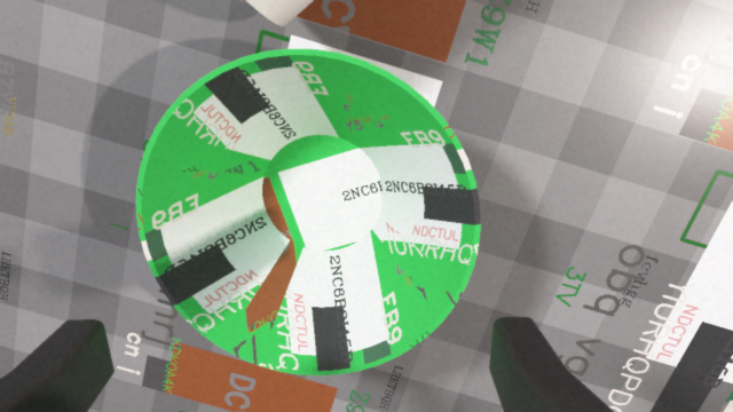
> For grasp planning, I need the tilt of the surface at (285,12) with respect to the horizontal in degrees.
77°
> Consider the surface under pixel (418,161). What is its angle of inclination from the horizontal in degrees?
51°
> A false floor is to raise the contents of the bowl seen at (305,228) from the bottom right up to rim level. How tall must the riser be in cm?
3.9 cm
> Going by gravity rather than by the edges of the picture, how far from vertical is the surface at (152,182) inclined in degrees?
38°
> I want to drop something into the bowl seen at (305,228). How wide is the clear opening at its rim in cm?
11.3 cm
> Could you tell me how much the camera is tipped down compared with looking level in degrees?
72°
